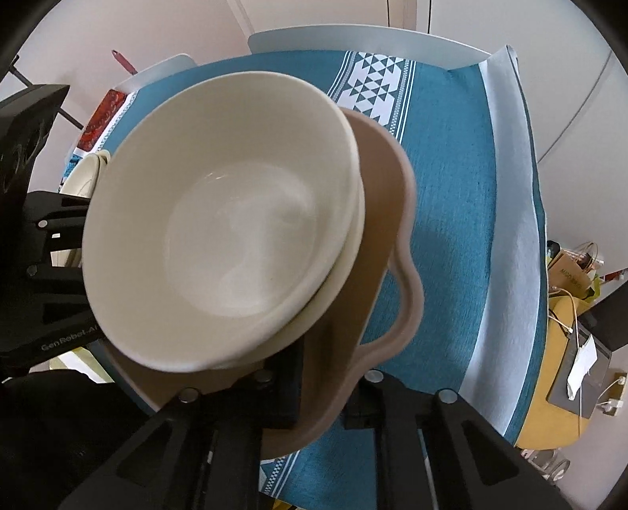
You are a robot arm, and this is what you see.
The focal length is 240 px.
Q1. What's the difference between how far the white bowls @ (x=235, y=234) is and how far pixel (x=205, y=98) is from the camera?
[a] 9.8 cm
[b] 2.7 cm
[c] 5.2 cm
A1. b

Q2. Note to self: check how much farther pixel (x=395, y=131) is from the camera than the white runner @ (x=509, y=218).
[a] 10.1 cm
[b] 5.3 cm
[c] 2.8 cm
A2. b

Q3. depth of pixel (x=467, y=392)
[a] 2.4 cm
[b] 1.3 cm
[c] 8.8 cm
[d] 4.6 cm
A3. c

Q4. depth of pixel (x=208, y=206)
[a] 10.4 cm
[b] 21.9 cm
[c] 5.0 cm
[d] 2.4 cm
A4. a

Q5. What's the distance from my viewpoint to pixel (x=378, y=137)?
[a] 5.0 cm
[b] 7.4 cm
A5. b

